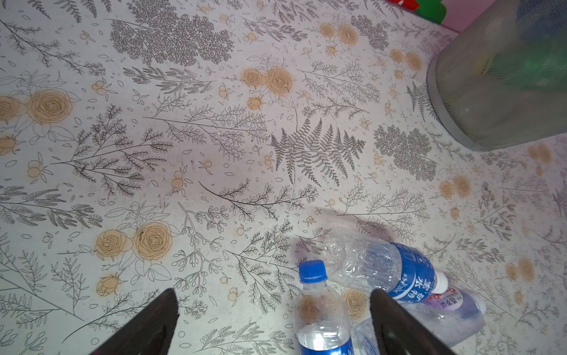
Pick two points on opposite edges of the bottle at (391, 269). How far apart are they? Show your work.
Real span ≈ 16.0 cm
Opposite edges: (322, 251), (447, 285)
Span in the image = √((447 − 322)² + (285 − 251)²) = 130 px
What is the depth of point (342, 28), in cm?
35.3
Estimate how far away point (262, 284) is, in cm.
24.0
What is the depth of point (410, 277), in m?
0.220
